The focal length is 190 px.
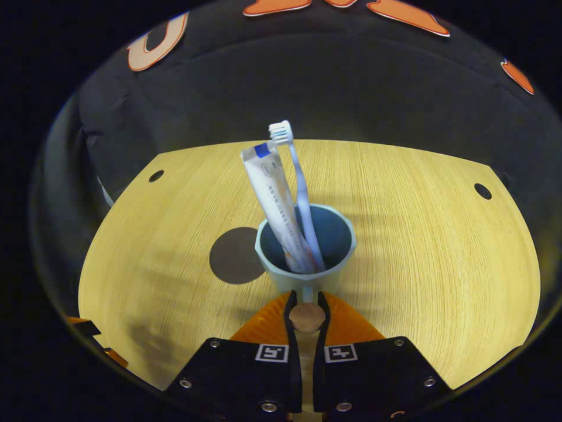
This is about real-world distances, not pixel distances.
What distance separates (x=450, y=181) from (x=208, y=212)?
510mm

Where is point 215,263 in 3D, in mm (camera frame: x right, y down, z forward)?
(-99, 87, 259)

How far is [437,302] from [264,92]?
1.703 ft

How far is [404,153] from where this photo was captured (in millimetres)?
361

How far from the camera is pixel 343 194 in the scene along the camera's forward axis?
30.8cm

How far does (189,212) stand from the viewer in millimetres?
345

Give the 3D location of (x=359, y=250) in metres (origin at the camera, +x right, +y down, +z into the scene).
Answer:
(0.105, 0.061, 0.232)

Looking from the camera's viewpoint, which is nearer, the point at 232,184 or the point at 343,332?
the point at 343,332

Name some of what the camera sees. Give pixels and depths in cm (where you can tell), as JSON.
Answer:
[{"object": "dark round coaster", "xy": [235, 257], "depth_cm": 26.2}, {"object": "light blue toothbrush", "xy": [298, 181]}, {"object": "wooden desktop", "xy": [432, 252], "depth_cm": 20.0}, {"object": "pale blue-green cup", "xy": [285, 280], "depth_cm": 13.7}, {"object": "white toothpaste tube", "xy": [274, 196], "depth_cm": 12.1}]

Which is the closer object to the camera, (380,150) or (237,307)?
(237,307)

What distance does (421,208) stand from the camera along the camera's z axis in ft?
0.835

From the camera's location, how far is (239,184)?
37.3cm

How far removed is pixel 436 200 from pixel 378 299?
9.29 inches

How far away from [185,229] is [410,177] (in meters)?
0.453

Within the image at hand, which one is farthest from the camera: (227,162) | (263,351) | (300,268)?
(227,162)

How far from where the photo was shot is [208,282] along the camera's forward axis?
23.8cm

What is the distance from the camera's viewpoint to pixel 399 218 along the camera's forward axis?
252 millimetres

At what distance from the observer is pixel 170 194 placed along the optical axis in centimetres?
40.2
